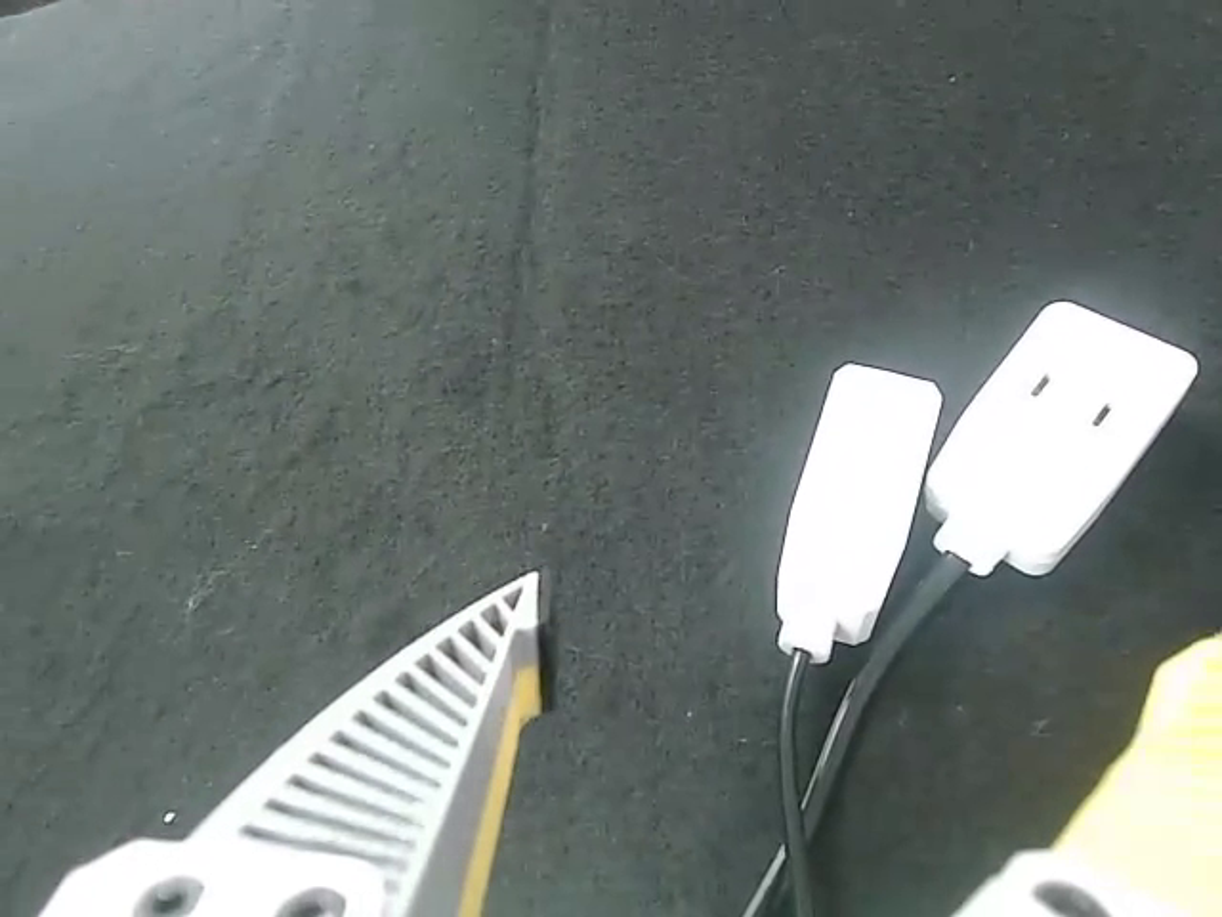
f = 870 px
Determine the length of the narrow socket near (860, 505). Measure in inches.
2.4
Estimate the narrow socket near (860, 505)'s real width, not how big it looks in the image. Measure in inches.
0.9
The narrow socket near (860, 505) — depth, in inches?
6.5
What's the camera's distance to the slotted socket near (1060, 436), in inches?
6.7
